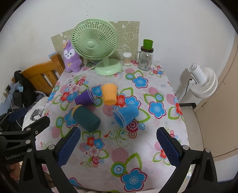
pixel x=146, y=78 to the orange cup at x=109, y=94 depth separation: 12.6 centimeters
depth to the blue cup at x=126, y=115: 29.1 centimeters
pixel x=146, y=78 / the orange cup at x=109, y=94 distance: 24.9 centimeters
distance from camera to the purple cup at x=85, y=98: 35.1 centimeters
